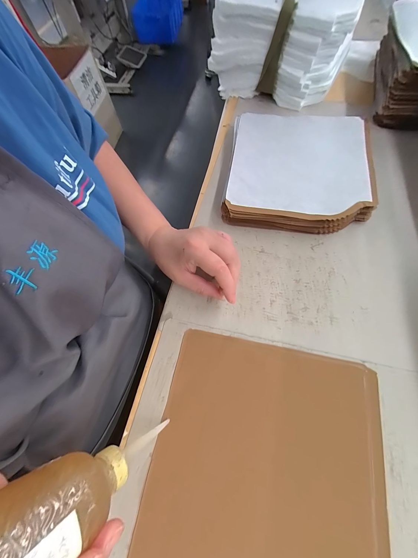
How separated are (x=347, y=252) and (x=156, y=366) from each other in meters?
0.302

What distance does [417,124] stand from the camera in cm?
43.4

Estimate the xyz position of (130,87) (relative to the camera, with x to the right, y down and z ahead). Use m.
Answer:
(-0.582, -1.420, 1.710)

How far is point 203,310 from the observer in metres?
0.300

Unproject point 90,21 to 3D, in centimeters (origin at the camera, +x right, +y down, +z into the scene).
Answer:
(-88.3, -191.1, 171.1)

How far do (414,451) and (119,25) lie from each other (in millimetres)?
2948

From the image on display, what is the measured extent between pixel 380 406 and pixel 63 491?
0.961ft

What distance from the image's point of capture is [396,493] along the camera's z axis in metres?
0.215

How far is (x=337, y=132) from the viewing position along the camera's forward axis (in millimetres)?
398

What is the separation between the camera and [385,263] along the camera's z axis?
0.317 meters

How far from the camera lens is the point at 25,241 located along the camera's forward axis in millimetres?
152

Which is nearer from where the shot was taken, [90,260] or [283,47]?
[90,260]

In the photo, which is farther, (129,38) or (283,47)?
(129,38)

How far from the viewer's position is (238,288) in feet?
1.028

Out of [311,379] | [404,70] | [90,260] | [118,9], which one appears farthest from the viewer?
[118,9]

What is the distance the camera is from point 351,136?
0.392 meters

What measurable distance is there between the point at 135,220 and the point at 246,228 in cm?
16.3

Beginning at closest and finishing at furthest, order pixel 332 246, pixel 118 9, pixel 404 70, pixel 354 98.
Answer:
1. pixel 332 246
2. pixel 404 70
3. pixel 354 98
4. pixel 118 9

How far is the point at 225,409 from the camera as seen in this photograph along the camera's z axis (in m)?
0.254

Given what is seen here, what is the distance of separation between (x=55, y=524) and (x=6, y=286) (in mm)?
142

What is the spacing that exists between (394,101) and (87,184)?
561mm

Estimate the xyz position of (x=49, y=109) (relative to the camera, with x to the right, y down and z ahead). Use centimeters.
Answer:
(-12.5, -13.3, 18.1)

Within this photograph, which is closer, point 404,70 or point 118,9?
point 404,70
